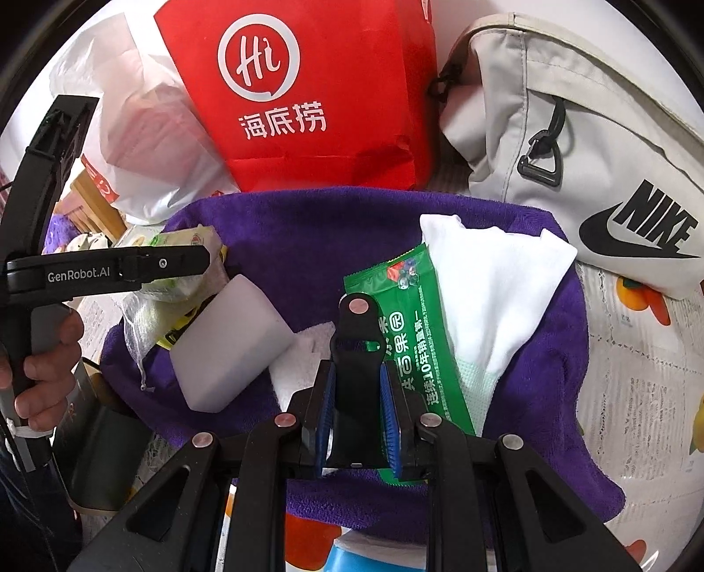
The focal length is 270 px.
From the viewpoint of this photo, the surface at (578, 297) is 12.0cm away.
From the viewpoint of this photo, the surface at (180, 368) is 14.5cm away.
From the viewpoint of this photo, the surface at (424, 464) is 6.5cm away.
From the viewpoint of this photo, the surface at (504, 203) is 16.4cm away.
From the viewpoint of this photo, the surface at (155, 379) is 17.7cm away.
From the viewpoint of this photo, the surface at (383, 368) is 11.4cm away.
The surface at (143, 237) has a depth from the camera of 31.0cm.
